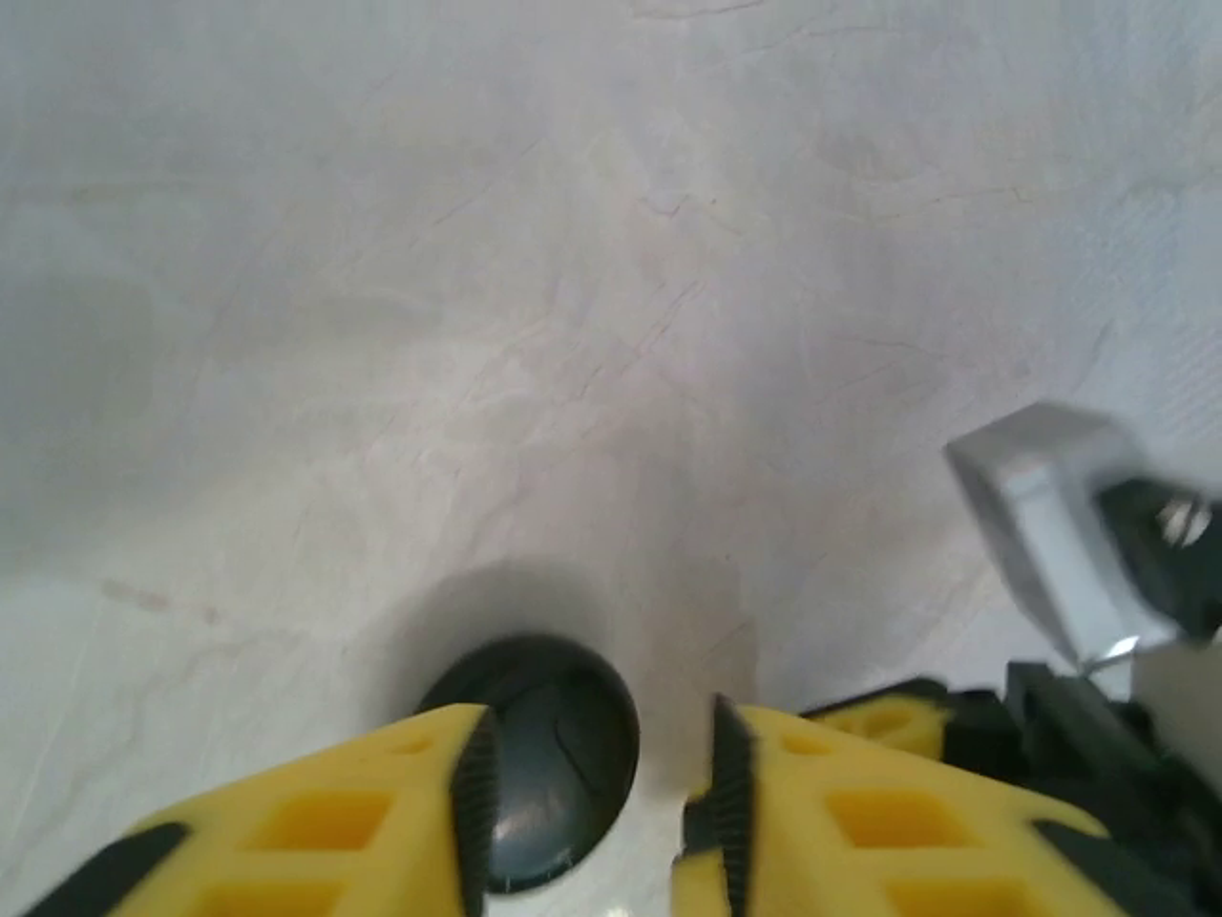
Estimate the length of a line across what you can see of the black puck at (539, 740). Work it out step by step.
Physical size: about 4.6 cm
Opposite edges: (501, 639), (583, 857)
Apparent size = sqrt((583 - 501)^2 + (857 - 639)^2) = 233 px
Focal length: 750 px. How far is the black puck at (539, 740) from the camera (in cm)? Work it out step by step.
Distance = focal length * physical size / apparent size = 750 * 4.6 / 233 = 14.8 cm
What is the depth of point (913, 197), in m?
0.218
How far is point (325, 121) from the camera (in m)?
0.121
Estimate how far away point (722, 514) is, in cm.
18.6
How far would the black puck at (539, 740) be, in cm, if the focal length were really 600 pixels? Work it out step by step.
Distance = focal length * physical size / apparent size = 600 * 4.6 / 233 = 11.8 cm
